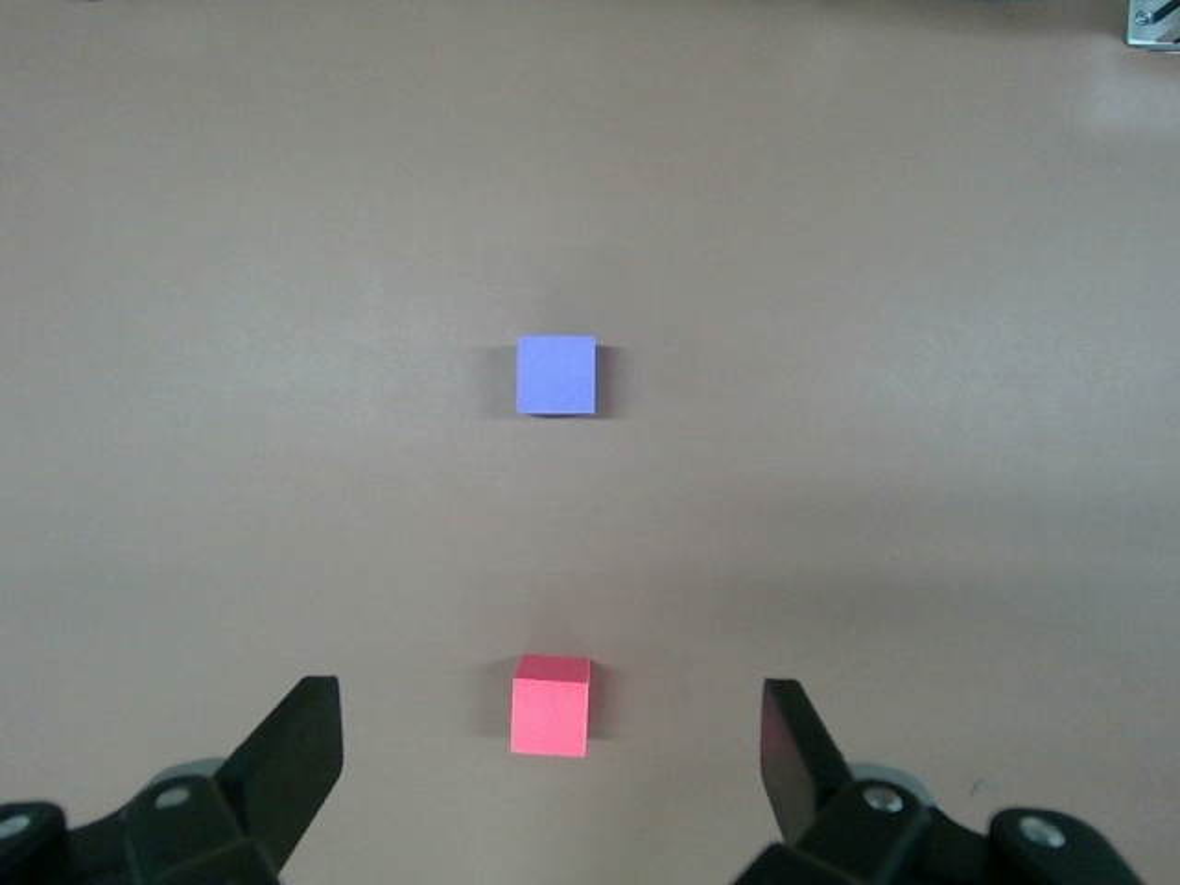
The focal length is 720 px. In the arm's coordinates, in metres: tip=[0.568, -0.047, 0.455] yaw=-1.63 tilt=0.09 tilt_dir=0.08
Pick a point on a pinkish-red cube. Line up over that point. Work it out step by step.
Pinkish-red cube: pixel (550, 686)
Spot straight below the gripper: (592, 521)
Offset right in the image ≈ -0.036 m
Offset up in the image ≈ -0.126 m
Image right, in the arm's axes = (cos(yaw), sin(yaw)) = (cos(-1.63), sin(-1.63)) = (-0.059, -0.998)
Image up, in the arm's axes = (-sin(yaw), cos(yaw)) = (0.998, -0.059)
Move = offset right × image right + offset up × image up = -0.036 × (-0.059, -0.998) + (-0.126) × (0.998, -0.059) = (-0.124, 0.043) m
New position = tip + move = (0.568, -0.047) + (-0.124, 0.043) = (0.444, -0.004) m
Length of the move = √((-0.124)² + 0.043²) = 0.131 m
Already lined up (within 0.02 m)? 0.131 ≥ 0.02, so no
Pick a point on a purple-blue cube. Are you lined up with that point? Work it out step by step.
Purple-blue cube: pixel (555, 364)
Spot straight below the gripper: (592, 521)
Offset right in the image ≈ -0.024 m
Offset up in the image ≈ 0.129 m
Image right, in the arm's axes = (cos(yaw), sin(yaw)) = (cos(-1.63), sin(-1.63)) = (-0.059, -0.998)
Image up, in the arm's axes = (-sin(yaw), cos(yaw)) = (0.998, -0.059)
Move = offset right × image right + offset up × image up = -0.024 × (-0.059, -0.998) + 0.129 × (0.998, -0.059) = (0.130, 0.016) m
New position = tip + move = (0.568, -0.047) + (0.130, 0.016) = (0.698, -0.031) m
Length of the move = √(0.130² + 0.016²) = 0.131 m
Lined up (within 0.02 m)? 0.131 ≥ 0.02, so no
